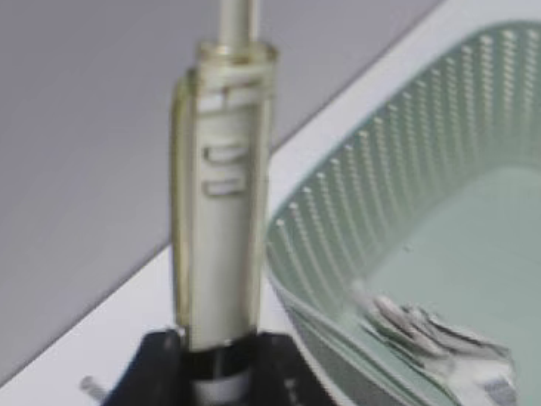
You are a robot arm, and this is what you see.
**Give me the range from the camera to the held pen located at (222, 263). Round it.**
Looks like 10 centimeters.

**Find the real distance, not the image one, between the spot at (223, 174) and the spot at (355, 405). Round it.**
Approximately 28 centimeters.

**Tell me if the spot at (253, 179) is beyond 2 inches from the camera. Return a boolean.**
true

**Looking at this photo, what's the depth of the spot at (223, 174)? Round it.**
10 centimeters or so.

